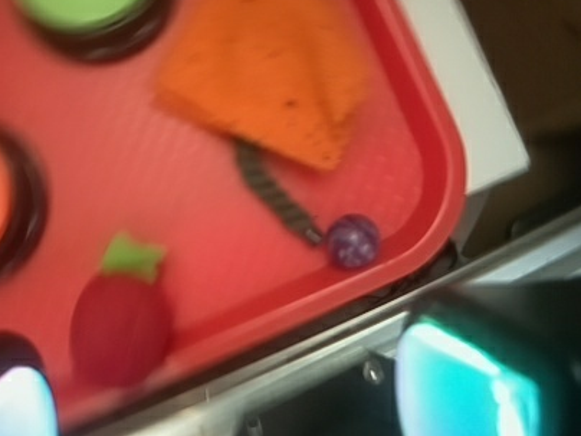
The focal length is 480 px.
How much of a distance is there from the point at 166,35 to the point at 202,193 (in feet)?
0.28

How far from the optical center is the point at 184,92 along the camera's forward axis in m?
0.23

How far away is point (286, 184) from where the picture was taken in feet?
0.81

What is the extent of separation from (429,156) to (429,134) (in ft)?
0.04

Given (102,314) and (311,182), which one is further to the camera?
(311,182)

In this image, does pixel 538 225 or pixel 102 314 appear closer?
pixel 102 314

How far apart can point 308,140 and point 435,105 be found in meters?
0.07

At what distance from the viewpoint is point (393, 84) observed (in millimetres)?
258

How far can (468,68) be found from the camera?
0.869ft

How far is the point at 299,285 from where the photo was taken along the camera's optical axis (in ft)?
0.80

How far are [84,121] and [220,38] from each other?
0.274 ft

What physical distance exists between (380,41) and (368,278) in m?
0.12

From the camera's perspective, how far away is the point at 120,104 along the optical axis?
0.24 meters

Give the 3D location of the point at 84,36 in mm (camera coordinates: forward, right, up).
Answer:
(214, -99, 88)

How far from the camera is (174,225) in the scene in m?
0.24

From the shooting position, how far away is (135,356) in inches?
8.15

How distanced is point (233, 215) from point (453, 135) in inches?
4.70

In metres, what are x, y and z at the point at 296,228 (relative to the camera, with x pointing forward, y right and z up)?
(0.243, 0.003, -0.005)

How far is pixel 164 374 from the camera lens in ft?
0.74

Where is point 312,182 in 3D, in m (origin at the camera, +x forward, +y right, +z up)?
(0.251, 0.012, 0.019)
